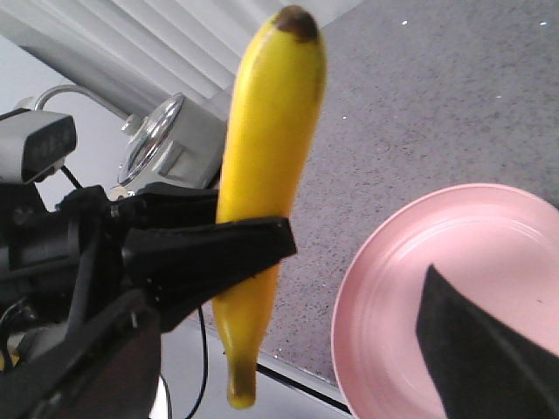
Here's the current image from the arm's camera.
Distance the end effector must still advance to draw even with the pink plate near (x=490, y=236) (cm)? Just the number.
19.7
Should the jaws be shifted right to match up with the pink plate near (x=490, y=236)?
yes
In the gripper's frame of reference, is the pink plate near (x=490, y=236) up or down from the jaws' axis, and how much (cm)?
6.9 down
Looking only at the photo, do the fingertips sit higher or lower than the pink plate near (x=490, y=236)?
lower
